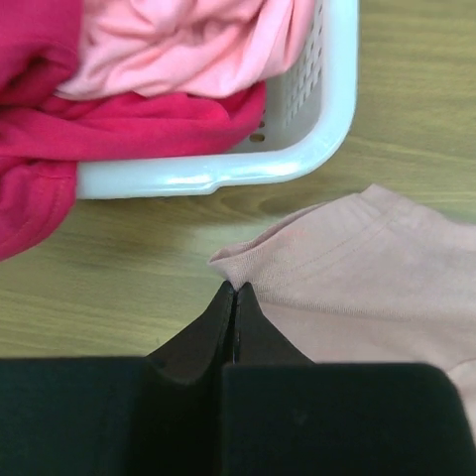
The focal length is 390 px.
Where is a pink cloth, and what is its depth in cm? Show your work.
Position in the image: (207, 49)
Edges: (80, 50), (300, 50)
Apparent span = 300 - 80 = 220 px
Real span: about 10.7 cm
Distance from the camera = focal length * real span / apparent span = 390 * 10.7 / 220 = 19.0 cm
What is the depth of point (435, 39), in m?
0.266
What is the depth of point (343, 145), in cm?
27.1
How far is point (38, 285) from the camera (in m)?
0.292
